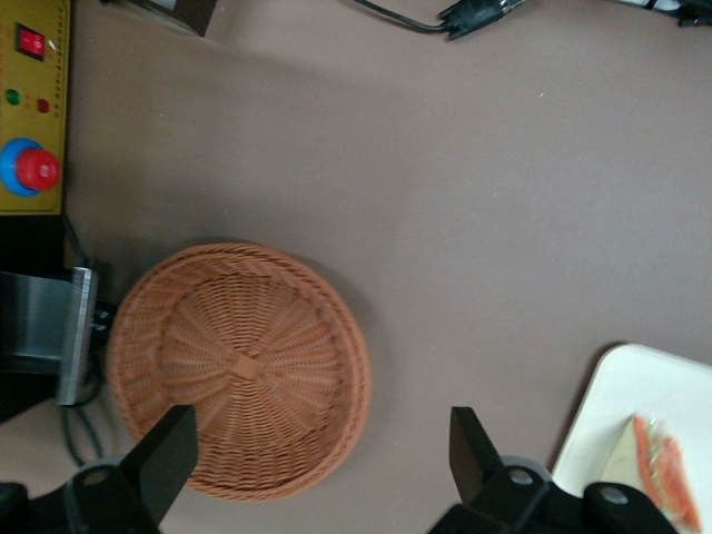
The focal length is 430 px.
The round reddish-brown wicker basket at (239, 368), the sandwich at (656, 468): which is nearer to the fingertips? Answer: The round reddish-brown wicker basket.
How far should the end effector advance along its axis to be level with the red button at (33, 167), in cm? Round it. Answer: 28 centimetres.
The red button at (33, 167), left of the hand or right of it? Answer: Left.
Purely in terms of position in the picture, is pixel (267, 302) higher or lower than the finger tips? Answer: Higher.
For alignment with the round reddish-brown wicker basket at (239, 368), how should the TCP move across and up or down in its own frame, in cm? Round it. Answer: Left 12 centimetres, then down 11 centimetres.
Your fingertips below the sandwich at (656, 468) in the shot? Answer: No.
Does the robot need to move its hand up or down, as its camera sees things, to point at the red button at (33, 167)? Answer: Up.
